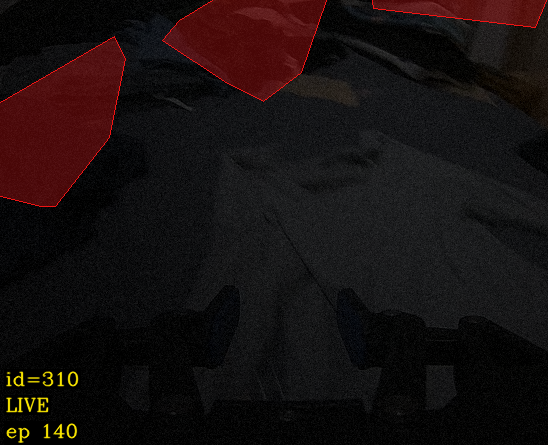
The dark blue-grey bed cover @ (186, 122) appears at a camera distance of 63 cm.
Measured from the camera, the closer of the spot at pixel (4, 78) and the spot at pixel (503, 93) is the spot at pixel (4, 78).
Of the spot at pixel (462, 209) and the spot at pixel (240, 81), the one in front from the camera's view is the spot at pixel (462, 209).
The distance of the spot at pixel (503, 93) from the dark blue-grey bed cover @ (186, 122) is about 134 cm.
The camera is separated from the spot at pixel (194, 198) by 47 cm.
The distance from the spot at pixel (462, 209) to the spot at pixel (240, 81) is 53 cm.
